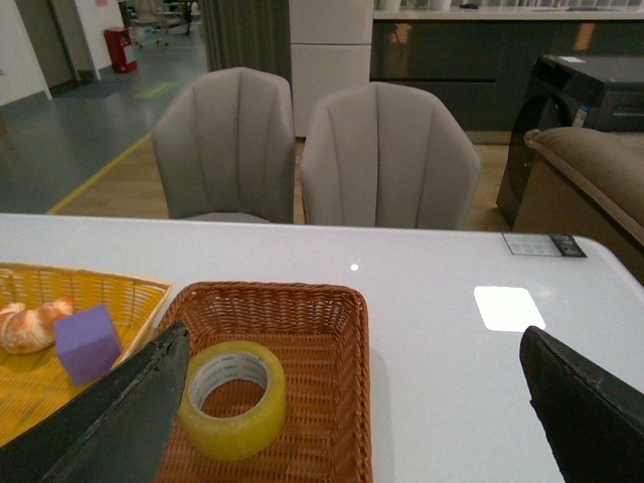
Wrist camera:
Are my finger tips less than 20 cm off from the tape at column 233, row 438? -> no
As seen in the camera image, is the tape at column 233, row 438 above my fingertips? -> no
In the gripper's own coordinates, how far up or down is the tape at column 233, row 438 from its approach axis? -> down 26.9 cm
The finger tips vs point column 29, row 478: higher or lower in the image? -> higher
